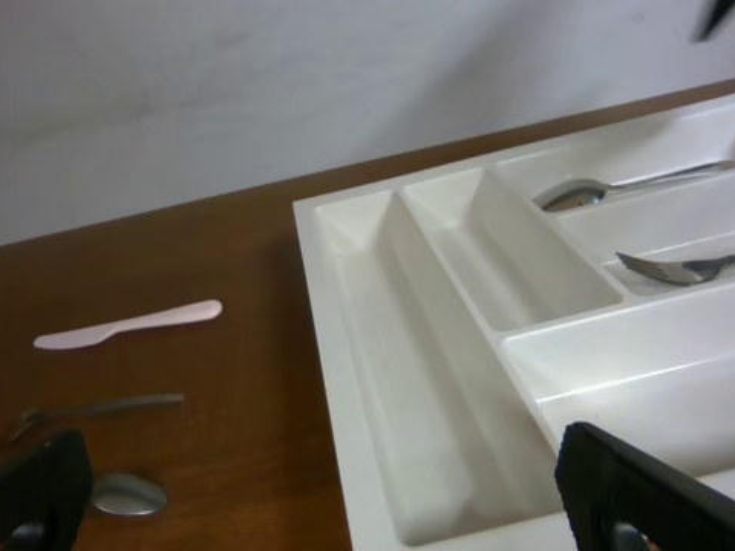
The point at x=484, y=159 is how far from the camera?
(A) 21.0 cm
(B) 44.5 cm
(B)
How far off is the point at x=718, y=215 from whoever took this picture?
(A) 66.0 cm
(B) 38.0 cm
(B)
I'd like to know how much farther the point at x=60, y=256 is than the point at x=109, y=349 from where the camera is.
(A) 14.9 cm
(B) 6.9 cm
(A)
